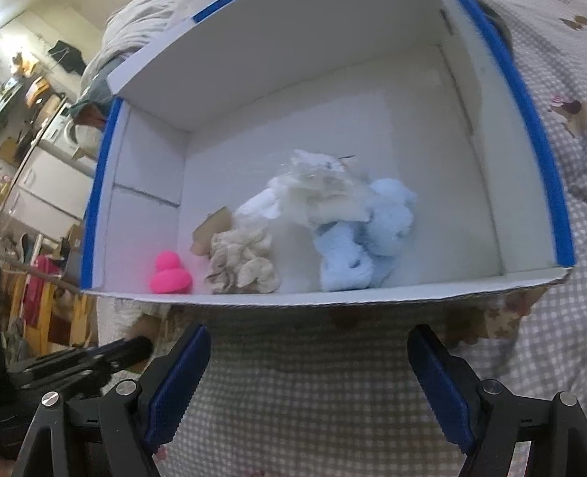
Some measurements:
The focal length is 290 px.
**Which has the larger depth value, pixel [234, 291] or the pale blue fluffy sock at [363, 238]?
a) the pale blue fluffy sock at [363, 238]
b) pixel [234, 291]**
b) pixel [234, 291]

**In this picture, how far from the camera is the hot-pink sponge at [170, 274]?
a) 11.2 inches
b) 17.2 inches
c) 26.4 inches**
a) 11.2 inches

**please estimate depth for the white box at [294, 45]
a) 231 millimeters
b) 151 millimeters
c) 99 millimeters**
a) 231 millimeters

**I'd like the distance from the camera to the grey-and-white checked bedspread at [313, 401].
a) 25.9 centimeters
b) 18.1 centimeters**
b) 18.1 centimeters

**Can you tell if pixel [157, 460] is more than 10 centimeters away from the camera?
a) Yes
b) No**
a) Yes

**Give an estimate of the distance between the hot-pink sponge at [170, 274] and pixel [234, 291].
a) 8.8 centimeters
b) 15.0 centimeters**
a) 8.8 centimeters

